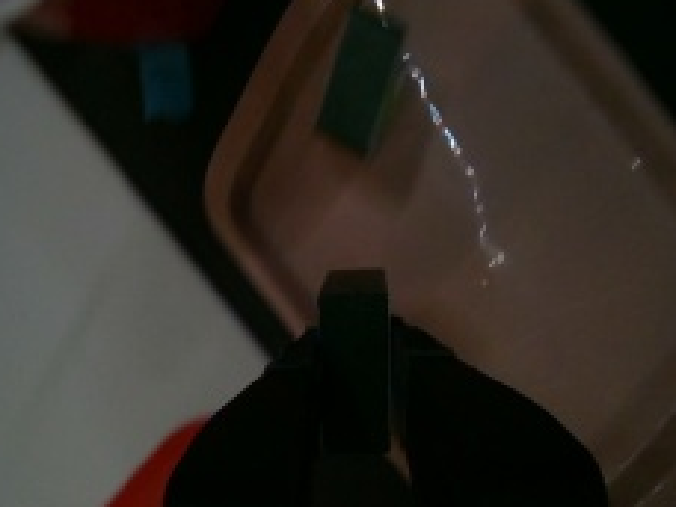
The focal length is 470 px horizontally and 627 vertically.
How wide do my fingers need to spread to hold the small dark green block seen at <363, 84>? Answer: 3 centimeters
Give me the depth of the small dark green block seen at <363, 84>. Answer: 20 centimeters
